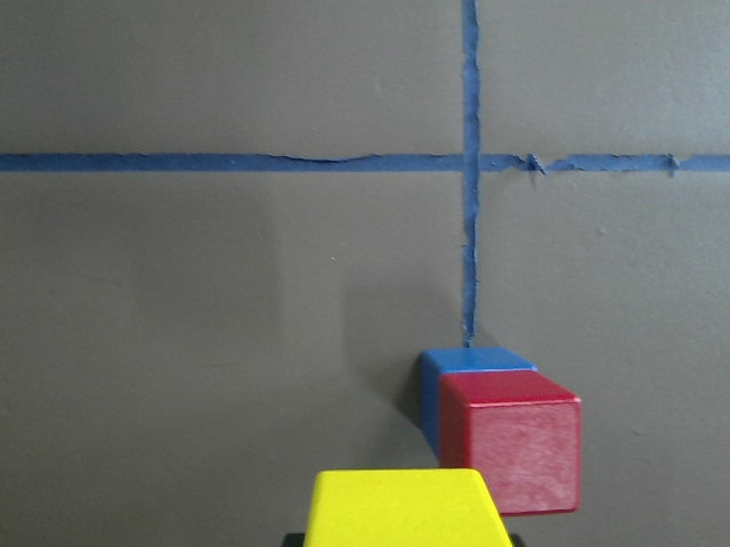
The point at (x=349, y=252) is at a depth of 30.1 centimeters.
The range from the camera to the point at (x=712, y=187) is 32.3 centimeters.
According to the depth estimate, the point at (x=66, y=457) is 29.1 centimeters from the camera.
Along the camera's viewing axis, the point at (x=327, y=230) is 29.9 centimeters out.
